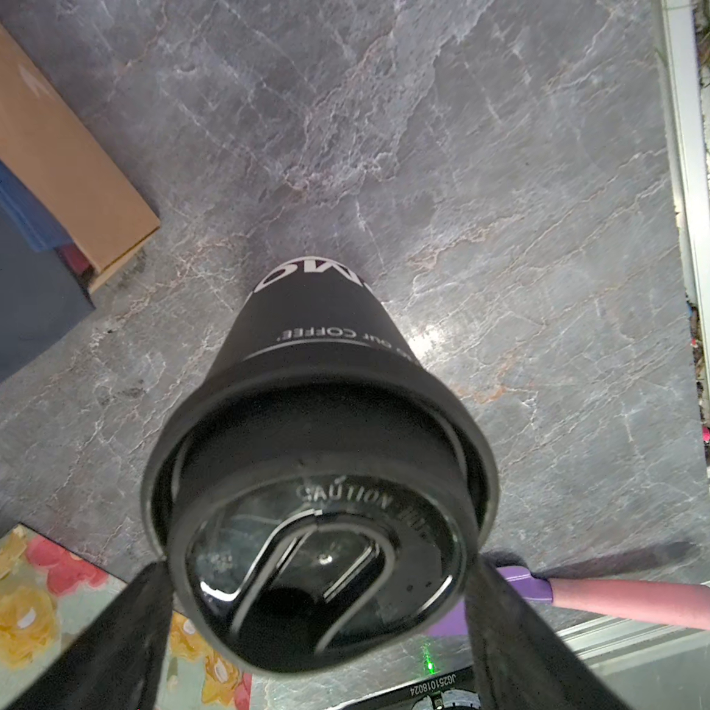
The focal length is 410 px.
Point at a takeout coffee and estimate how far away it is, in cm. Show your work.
Pixel: (314, 355)
Endpoints: (174, 591), (438, 379)
Size in pixels = √((438 - 174)² + (591 - 379)²) = 339 px
Actual size ≈ 7.1 cm
Distance from the camera = focal length · actual size / size in pixels = 410 · 7.1 / 339 = 8.6 cm
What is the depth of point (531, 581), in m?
0.30
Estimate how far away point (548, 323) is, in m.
0.20
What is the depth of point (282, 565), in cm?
9.3
